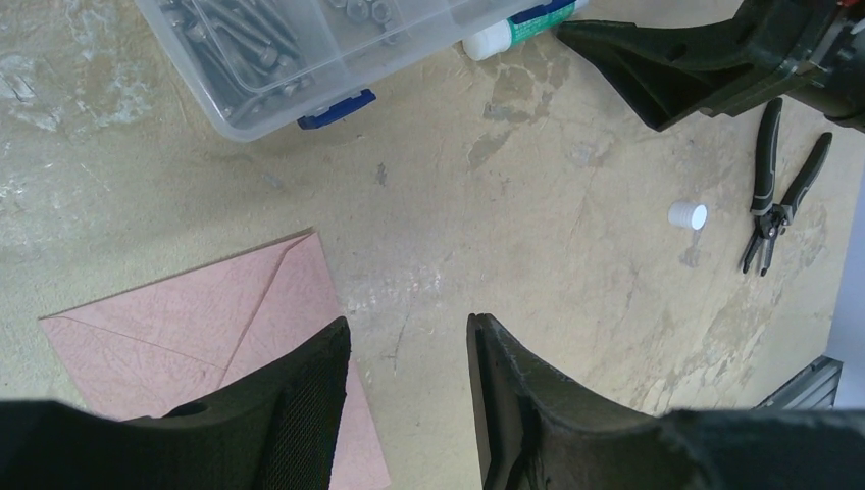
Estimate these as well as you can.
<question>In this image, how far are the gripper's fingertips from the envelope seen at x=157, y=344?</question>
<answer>12.1 cm.</answer>
